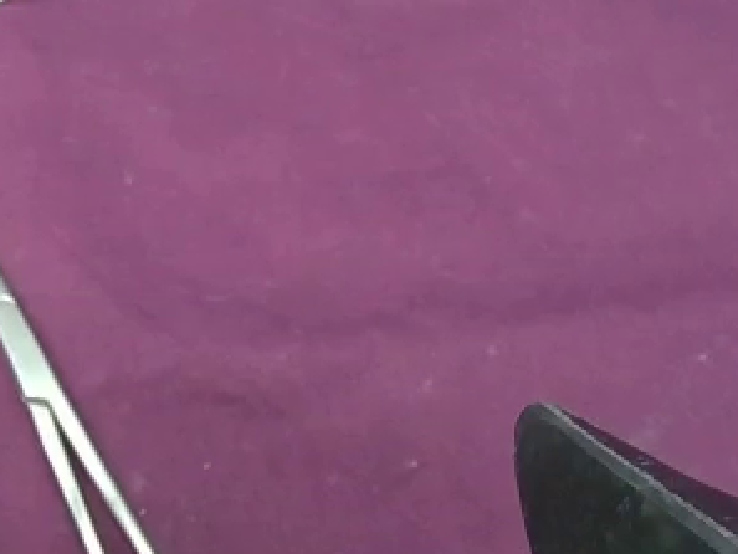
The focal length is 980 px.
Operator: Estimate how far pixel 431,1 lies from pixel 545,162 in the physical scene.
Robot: 5.3 centimetres.
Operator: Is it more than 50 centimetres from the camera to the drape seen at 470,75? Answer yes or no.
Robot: No.
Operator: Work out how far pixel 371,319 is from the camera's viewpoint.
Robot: 21.5 centimetres.
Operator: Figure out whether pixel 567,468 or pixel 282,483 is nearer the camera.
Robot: Pixel 567,468.
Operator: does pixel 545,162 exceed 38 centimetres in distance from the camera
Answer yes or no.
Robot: No.
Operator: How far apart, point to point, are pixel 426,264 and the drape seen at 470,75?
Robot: 5.5 centimetres.
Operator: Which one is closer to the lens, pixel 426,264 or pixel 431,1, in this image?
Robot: Pixel 426,264.
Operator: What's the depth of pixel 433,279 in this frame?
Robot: 22.2 centimetres.
